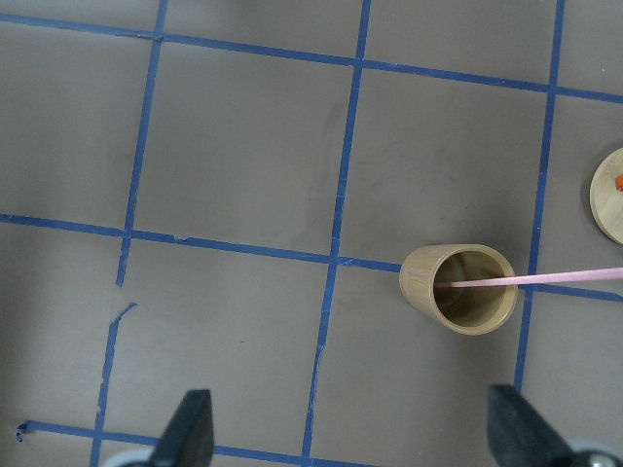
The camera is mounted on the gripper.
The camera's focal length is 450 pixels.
does the camera sit more than 100 centimetres from the surface at (x=70, y=301)
no
How far does the camera sit from the surface at (x=396, y=300)?
It's 54.0 centimetres away.
Give me the depth of the surface at (x=275, y=326).
The depth is 53.9 centimetres.
Does the surface at (x=344, y=332) lie beyond 120 centimetres of the camera?
no
Please report the distance between the lens and the surface at (x=551, y=343).
Maybe 54.2 centimetres.
Judging from the image, how far is the surface at (x=344, y=332) from the surface at (x=396, y=300)?
approx 7.4 centimetres
